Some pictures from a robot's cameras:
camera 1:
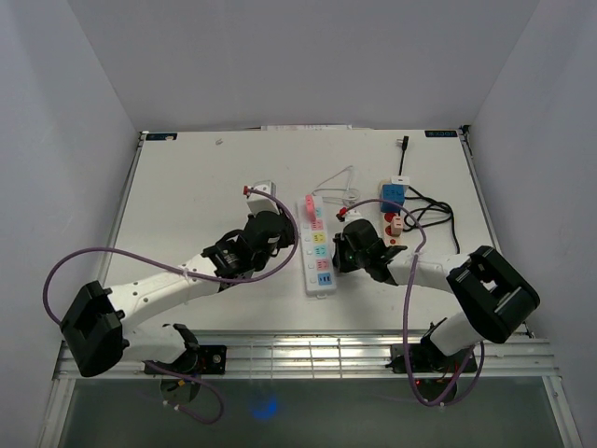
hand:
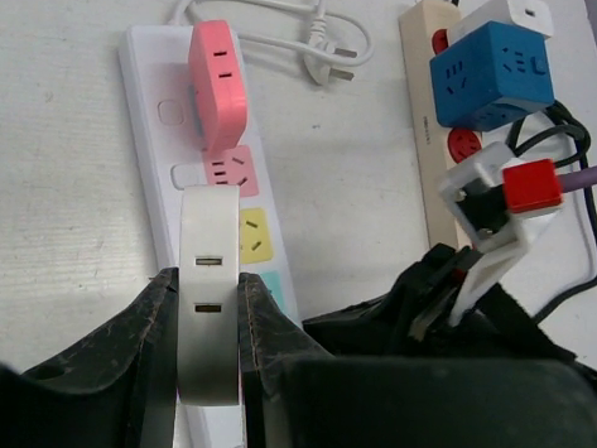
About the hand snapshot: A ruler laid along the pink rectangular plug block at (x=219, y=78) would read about 6.9 centimetres.
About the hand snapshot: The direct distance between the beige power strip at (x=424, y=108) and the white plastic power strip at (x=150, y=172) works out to 25.2 centimetres.
